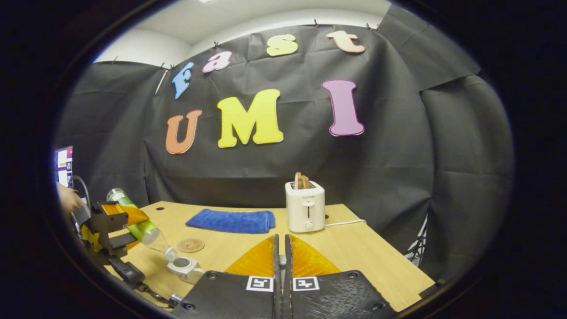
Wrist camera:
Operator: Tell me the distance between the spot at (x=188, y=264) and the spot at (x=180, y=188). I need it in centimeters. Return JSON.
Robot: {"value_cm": 83.5}
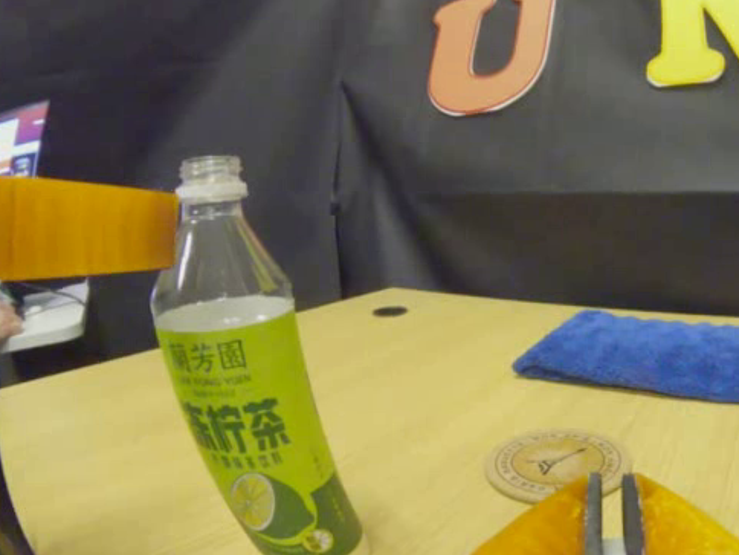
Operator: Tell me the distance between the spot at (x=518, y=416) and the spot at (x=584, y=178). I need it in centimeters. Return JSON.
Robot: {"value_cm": 49.3}
